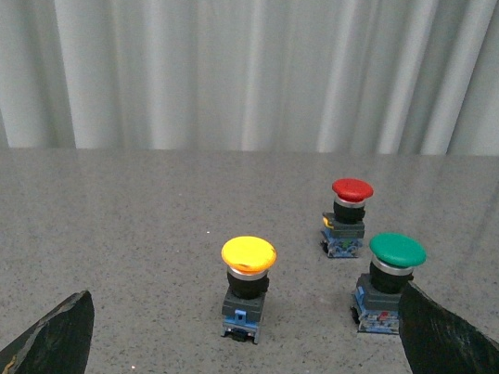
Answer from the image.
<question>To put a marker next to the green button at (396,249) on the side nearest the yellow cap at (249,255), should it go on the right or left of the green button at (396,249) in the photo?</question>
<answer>left</answer>
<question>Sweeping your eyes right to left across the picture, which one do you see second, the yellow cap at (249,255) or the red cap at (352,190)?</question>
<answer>the yellow cap</answer>
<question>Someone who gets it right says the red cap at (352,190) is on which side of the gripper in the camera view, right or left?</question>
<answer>right</answer>
